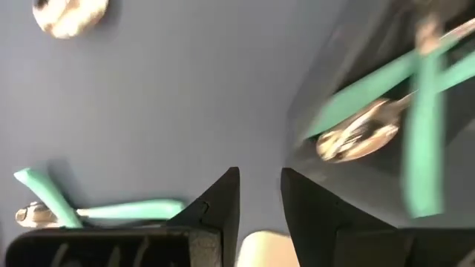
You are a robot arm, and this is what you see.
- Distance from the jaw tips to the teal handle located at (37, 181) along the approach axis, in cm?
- ~11.6 cm
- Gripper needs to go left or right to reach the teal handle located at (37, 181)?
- left
